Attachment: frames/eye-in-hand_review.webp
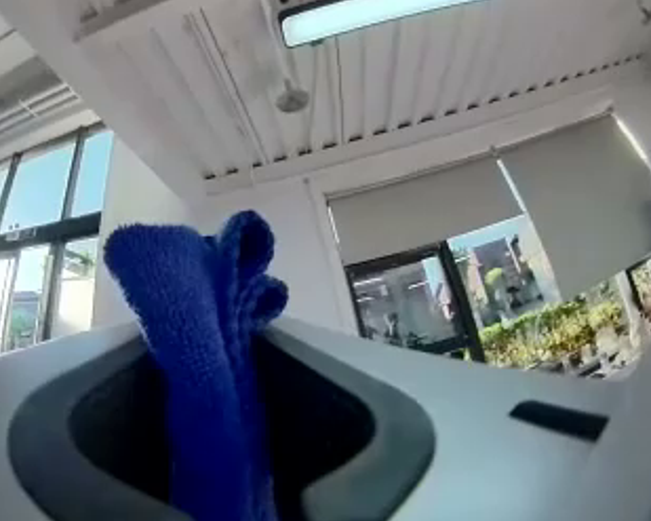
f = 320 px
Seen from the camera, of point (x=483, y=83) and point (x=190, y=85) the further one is point (x=483, y=83).
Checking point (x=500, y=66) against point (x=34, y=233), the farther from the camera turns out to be point (x=34, y=233).
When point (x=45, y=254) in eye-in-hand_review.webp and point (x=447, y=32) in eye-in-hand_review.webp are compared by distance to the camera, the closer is point (x=447, y=32) in eye-in-hand_review.webp.
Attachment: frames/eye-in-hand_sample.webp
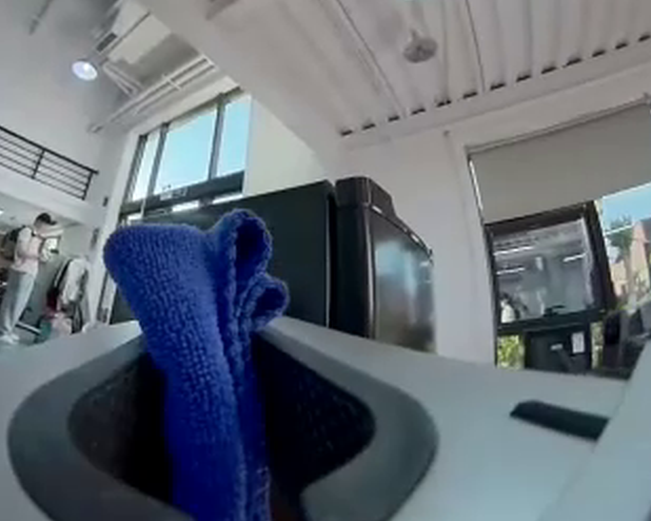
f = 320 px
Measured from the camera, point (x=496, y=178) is 2.91 m away.
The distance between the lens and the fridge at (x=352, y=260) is 0.29 m.
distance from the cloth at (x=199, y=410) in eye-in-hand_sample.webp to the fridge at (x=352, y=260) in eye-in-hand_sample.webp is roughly 0.22 m
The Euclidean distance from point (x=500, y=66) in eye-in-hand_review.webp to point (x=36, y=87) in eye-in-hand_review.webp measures 6.49 m.
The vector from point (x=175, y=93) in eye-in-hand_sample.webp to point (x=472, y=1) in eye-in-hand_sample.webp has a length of 5.15 m.
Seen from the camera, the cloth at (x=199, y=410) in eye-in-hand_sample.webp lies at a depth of 0.08 m.
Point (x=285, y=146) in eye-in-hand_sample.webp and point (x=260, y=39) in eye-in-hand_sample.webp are 1.87 m apart.
